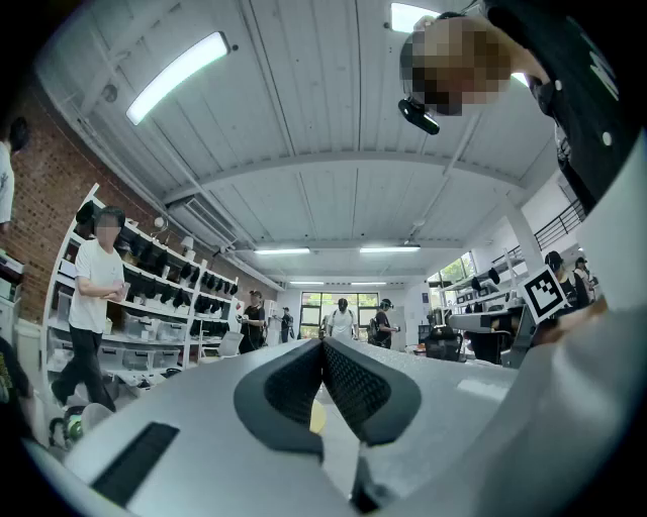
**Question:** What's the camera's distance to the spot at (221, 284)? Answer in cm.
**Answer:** Depth: 276 centimetres.

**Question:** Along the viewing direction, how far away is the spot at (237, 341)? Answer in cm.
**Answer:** 215 centimetres from the camera.

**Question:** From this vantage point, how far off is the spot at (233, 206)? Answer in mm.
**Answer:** Somewhere near 2403 millimetres.

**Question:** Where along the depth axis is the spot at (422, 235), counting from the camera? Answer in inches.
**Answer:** 117 inches.

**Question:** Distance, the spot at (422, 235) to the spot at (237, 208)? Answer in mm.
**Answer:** roughly 3756 millimetres

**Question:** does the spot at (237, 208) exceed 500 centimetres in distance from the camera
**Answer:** no

